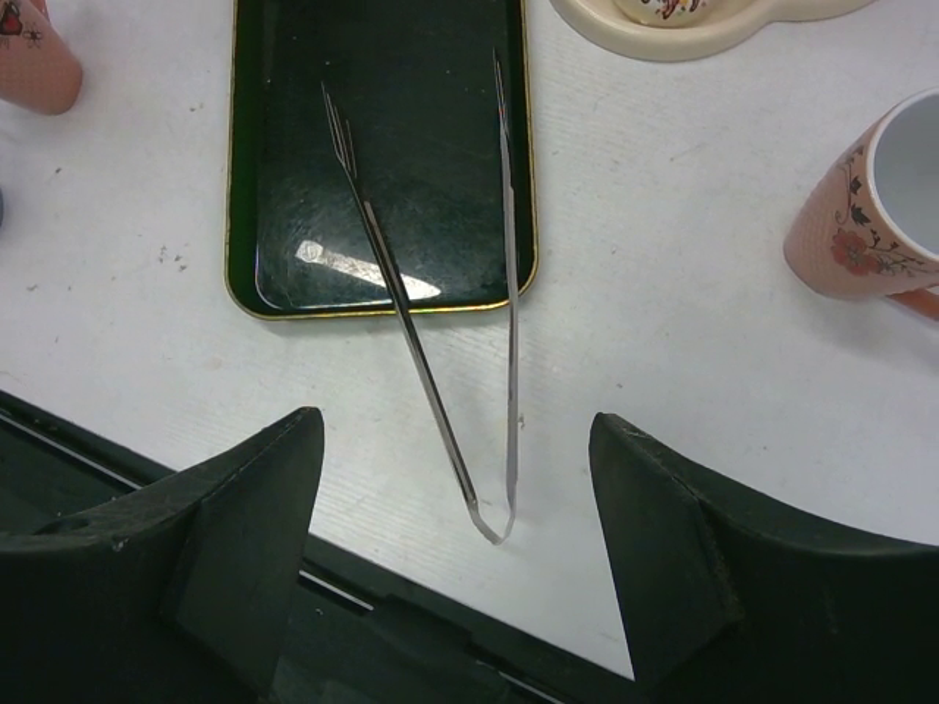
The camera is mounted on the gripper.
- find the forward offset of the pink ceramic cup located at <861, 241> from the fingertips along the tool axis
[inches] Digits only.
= 4.6
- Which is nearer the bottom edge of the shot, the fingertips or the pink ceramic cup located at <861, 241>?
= the fingertips
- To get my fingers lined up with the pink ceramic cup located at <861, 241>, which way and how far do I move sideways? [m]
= 0.178 to the right
